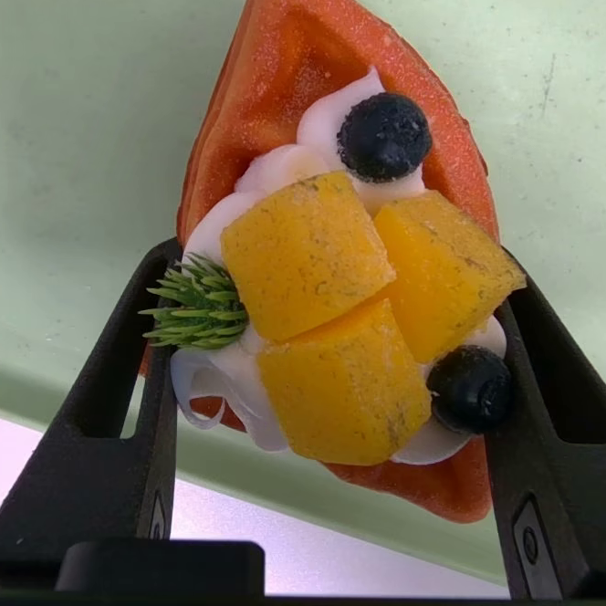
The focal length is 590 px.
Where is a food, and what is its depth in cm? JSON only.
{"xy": [323, 82], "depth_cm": 11.0}
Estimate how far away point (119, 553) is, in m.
0.07
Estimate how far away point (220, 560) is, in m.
0.07
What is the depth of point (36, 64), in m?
0.14
